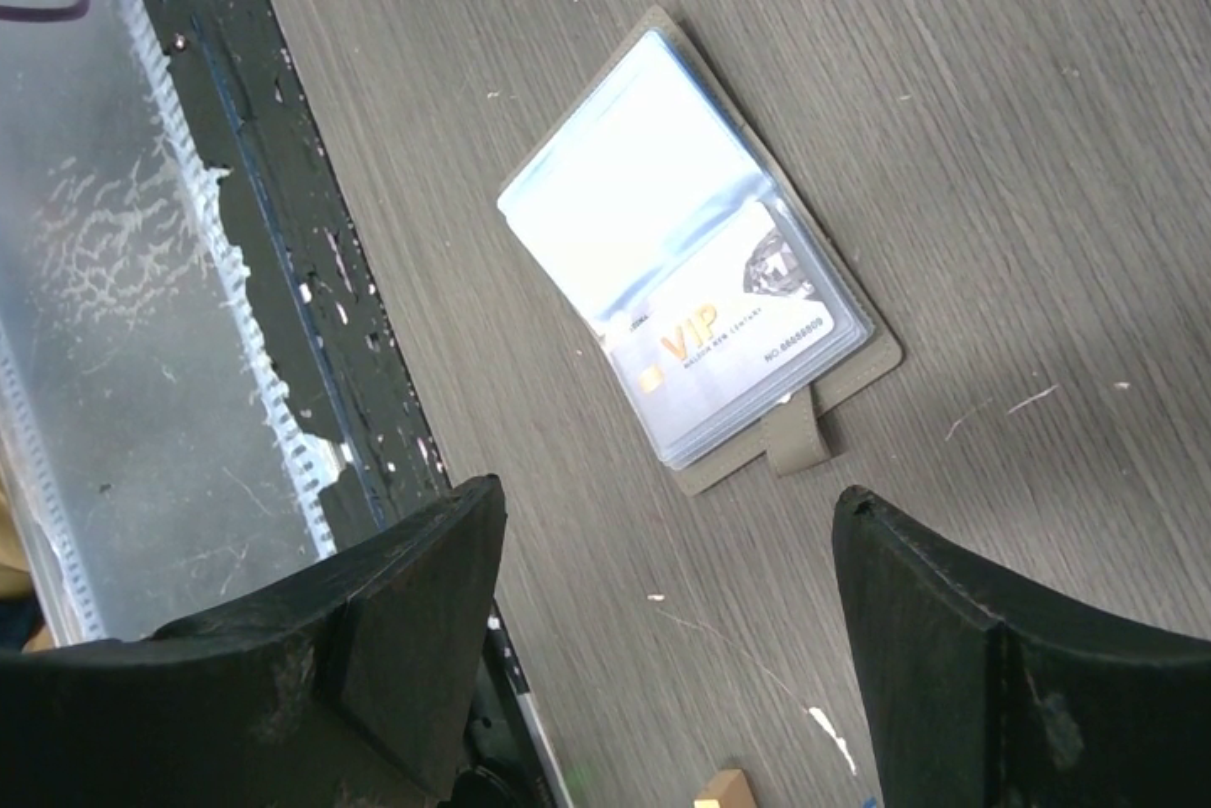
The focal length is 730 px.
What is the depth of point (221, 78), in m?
0.424
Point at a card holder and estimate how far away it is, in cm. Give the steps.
Location: (698, 270)
Edge pixels: (579, 101), (818, 461)
Span in the image = √((818 − 579)² + (461 − 101)²) = 432 px
True span ≈ 16.0 cm
Depth = focal length × true span / span in the image = 730 × 16.0 / 432 = 27.0 cm
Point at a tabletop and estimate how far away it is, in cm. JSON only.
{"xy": [1152, 253], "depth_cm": 20.7}
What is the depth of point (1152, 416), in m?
0.213
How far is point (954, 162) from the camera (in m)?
0.231
